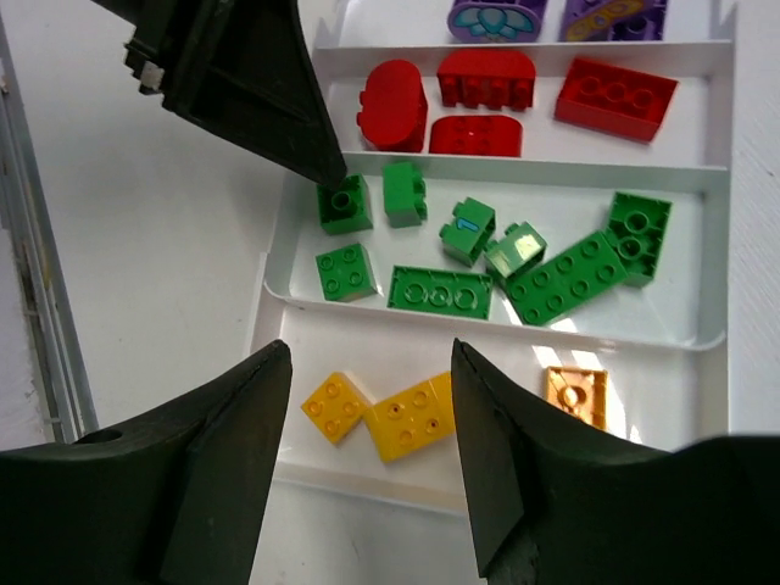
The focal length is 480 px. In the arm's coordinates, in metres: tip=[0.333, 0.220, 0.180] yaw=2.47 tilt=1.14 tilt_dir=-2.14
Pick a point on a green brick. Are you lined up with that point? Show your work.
Green brick: pixel (418, 289)
Going straight down, the gripper lands at: (424, 382)
Offset right in the picture ≈ -0.007 m
Offset up in the picture ≈ 0.061 m
Picture right, in the arm's axes = (cos(yaw), sin(yaw)) = (cos(2.47), sin(2.47)) = (-0.783, 0.622)
Picture up, in the arm's axes = (-sin(yaw), cos(yaw)) = (-0.622, -0.783)
Move = offset right × picture right + offset up × picture up = -0.007 × (-0.783, 0.622) + 0.061 × (-0.622, -0.783) = (-0.032, -0.052) m
Target = tip + move = (0.333, 0.220) + (-0.032, -0.052) = (0.301, 0.168) m
Length of the move = √((-0.032)² + (-0.052)²) = 0.061 m
Lined up (within 0.02 m)? 0.061 ≥ 0.02, so no
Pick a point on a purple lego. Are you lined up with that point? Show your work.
Purple lego: pixel (478, 21)
Going straight down, the gripper lands at: (424, 382)
Offset right in the picture ≈ 0.038 m
Offset up in the picture ≈ 0.237 m
Picture right, in the arm's axes = (cos(yaw), sin(yaw)) = (cos(2.47), sin(2.47)) = (-0.783, 0.622)
Picture up, in the arm's axes = (-sin(yaw), cos(yaw)) = (-0.622, -0.783)
Move = offset right × picture right + offset up × picture up = 0.038 × (-0.783, 0.622) + 0.237 × (-0.622, -0.783) = (-0.177, -0.162) m
Target = tip + move = (0.333, 0.220) + (-0.177, -0.162) = (0.156, 0.058) m
Length of the move = √((-0.177)² + (-0.162)²) = 0.240 m
Lined up (within 0.02 m)? 0.240 ≥ 0.02, so no
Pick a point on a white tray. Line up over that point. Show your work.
White tray: pixel (662, 360)
Going straight down, the gripper lands at: (424, 382)
Offset right in the picture ≈ 0.135 m
Offset up in the picture ≈ 0.014 m
Picture right, in the arm's axes = (cos(yaw), sin(yaw)) = (cos(2.47), sin(2.47)) = (-0.783, 0.622)
Picture up, in the arm's axes = (-sin(yaw), cos(yaw)) = (-0.622, -0.783)
Move = offset right × picture right + offset up × picture up = 0.135 × (-0.783, 0.622) + 0.014 × (-0.622, -0.783) = (-0.114, 0.073) m
Target = tip + move = (0.333, 0.220) + (-0.114, 0.073) = (0.219, 0.293) m
Length of the move = √((-0.114)² + 0.073²) = 0.135 m
Lined up to begin with (within 0.02 m)? 0.135 ≥ 0.02, so no
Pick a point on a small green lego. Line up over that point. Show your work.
Small green lego: pixel (347, 280)
Going straight down, the gripper lands at: (424, 382)
Offset right in the picture ≈ -0.050 m
Offset up in the picture ≈ 0.065 m
Picture right, in the arm's axes = (cos(yaw), sin(yaw)) = (cos(2.47), sin(2.47)) = (-0.783, 0.622)
Picture up, in the arm's axes = (-sin(yaw), cos(yaw)) = (-0.622, -0.783)
Move = offset right × picture right + offset up × picture up = -0.050 × (-0.783, 0.622) + 0.065 × (-0.622, -0.783) = (-0.001, -0.082) m
Target = tip + move = (0.333, 0.220) + (-0.001, -0.082) = (0.332, 0.138) m
Length of the move = √((-0.001)² + (-0.082)²) = 0.082 m
Lined up to begin with (within 0.02 m)? 0.082 ≥ 0.02, so no
